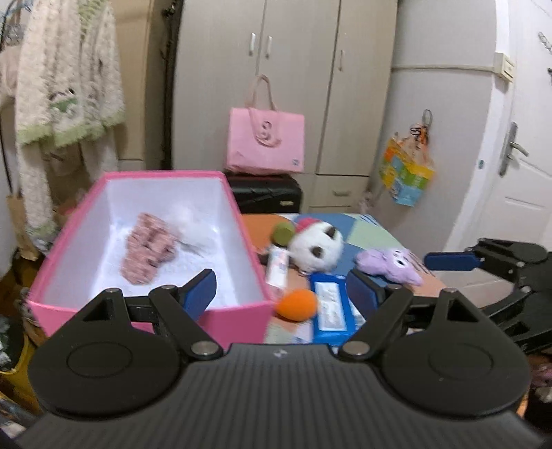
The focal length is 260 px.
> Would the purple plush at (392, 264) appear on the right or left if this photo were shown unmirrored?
Right.
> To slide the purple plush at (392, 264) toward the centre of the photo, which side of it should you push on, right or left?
Right.
